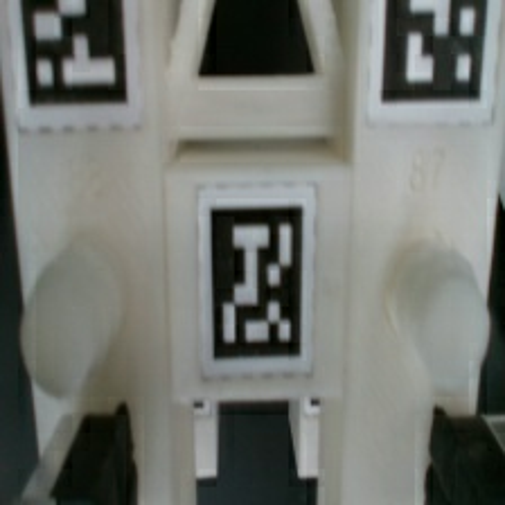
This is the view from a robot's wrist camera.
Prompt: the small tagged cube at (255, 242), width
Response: 2.5 cm

